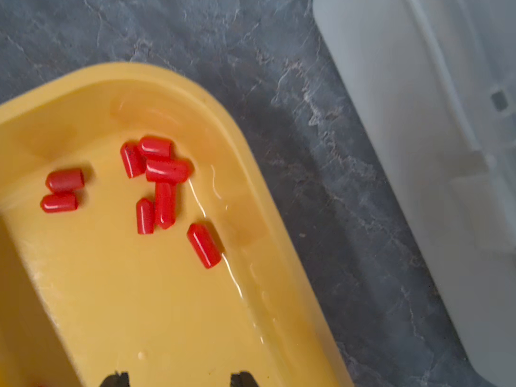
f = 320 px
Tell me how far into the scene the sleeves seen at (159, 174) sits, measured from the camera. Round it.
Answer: 16 cm.
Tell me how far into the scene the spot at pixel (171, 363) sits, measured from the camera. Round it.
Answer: 17 cm.
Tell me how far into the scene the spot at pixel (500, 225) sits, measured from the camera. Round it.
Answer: 15 cm.
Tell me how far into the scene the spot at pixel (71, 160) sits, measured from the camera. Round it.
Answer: 15 cm.
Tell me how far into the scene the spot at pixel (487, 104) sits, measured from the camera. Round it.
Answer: 14 cm.
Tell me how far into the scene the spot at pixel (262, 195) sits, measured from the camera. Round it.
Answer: 13 cm.
